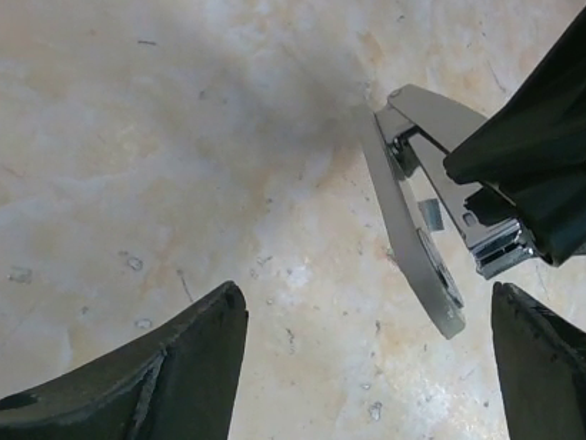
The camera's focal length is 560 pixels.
Q: between the spot at (256, 9) and the spot at (429, 246) which is further from camera
A: the spot at (256, 9)
Q: Not the pixel distance, the real one: how far is the spot at (82, 140) from the spot at (155, 129)? I need it in metres.
A: roughly 0.029 m
Q: Let me know the depth of the spot at (60, 125). I need it in metres.
A: roughly 0.222 m
Q: Going by depth from the camera, is the spot at (82, 140) the nearer one relative to the spot at (355, 265)? Write 1 for yes and 0 for no.
A: 1
Q: What distance separates the spot at (155, 129) from the camera? I need it in metres.
A: roughly 0.240 m
Q: What distance is the spot at (229, 16) from the camera at? I need it in metres.
A: roughly 0.265 m
